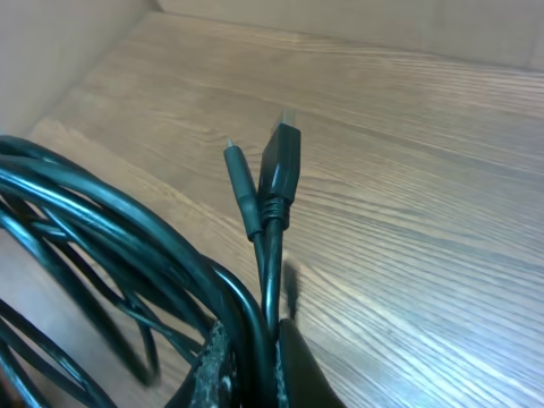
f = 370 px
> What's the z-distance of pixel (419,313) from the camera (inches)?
Depth: 15.2 inches.
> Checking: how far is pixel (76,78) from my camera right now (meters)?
Around 0.894 meters.
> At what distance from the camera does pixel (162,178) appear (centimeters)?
I'd estimate 61.5 centimeters.
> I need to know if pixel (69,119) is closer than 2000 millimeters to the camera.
Yes.
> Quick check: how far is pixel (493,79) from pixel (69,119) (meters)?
0.819 meters or so.
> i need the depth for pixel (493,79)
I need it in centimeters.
The camera is 50.0 centimeters from pixel (493,79).
